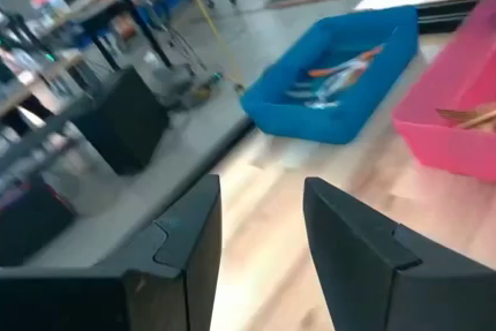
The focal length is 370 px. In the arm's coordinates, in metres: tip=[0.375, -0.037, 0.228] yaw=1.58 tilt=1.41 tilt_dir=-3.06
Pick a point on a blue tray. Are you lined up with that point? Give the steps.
Blue tray: at (318, 113)
Spot straight below the gripper: below the image
Error right in the image ≈ 0.030 m
Error up in the image ≈ 0.325 m
Image right, in the arm's axes = (cos(yaw), sin(yaw)) = (cos(1.58), sin(1.58)) = (-0.009, 1.000)
Image up, in the arm's axes = (-sin(yaw), cos(yaw)) = (-1.000, -0.009)
Move = error right · image right + error up · image up = 0.030 · (-0.009, 1.000) + 0.325 · (-1.000, -0.009) = (-0.325, 0.027) m
New position = tip + move = (0.375, -0.037) + (-0.325, 0.027) = (0.050, -0.010) m
Distance to move = √((-0.325)² + 0.027²) = 0.326 m
Lined up (within 0.02 m)? 0.326 ≥ 0.02, so no
